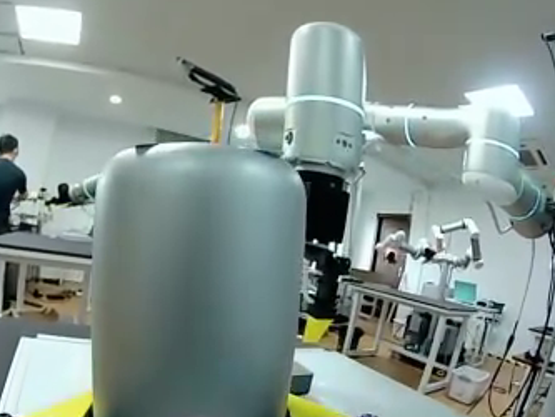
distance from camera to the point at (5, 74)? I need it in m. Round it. 3.1 meters.
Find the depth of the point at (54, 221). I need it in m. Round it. The depth is 3.8 meters.
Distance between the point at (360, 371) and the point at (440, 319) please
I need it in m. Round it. 2.4 meters or so.
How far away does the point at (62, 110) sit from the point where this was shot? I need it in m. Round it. Somewhere near 4.3 meters.
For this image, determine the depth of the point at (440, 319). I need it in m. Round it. The point at (440, 319) sits about 2.6 meters away.
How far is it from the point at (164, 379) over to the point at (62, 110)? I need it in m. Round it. ~5.4 meters
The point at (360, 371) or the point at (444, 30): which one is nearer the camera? The point at (360, 371) is the nearer one.
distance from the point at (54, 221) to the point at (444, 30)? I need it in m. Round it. ~4.6 meters
